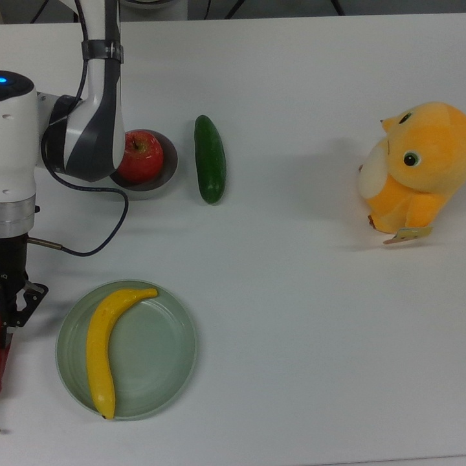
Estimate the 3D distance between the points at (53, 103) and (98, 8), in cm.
12.5
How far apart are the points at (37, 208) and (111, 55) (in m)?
0.21
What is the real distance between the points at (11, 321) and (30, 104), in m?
0.30
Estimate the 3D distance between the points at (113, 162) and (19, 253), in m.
0.16
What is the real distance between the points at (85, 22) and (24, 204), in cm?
23.3
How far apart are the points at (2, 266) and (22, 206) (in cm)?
8.4
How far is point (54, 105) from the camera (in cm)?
71.0
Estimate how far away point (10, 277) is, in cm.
73.2
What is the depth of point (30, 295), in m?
0.75
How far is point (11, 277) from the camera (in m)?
0.73
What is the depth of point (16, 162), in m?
0.64
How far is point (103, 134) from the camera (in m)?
0.70
